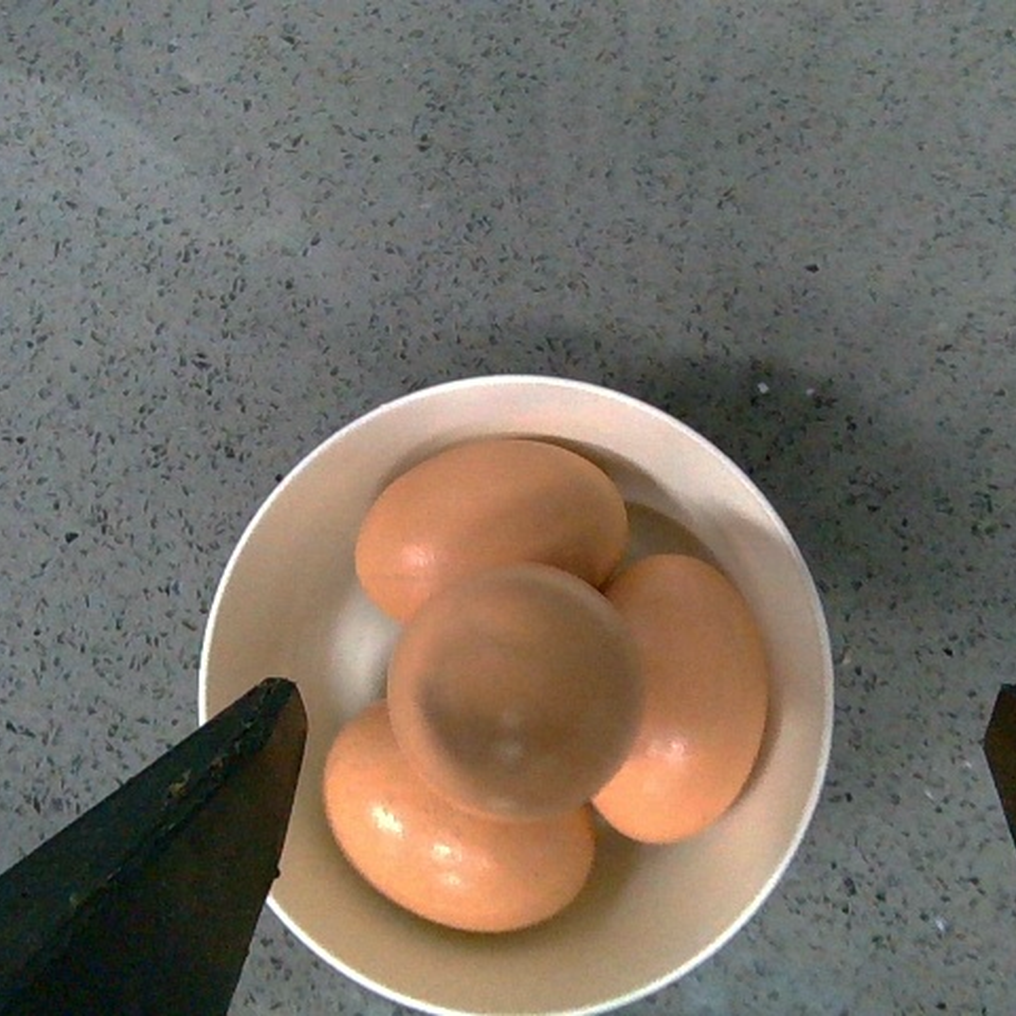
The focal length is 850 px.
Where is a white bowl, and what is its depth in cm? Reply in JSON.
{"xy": [293, 614], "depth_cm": 17.5}
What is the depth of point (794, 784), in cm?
15.4
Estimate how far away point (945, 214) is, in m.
0.22
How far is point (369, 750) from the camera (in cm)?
16.2
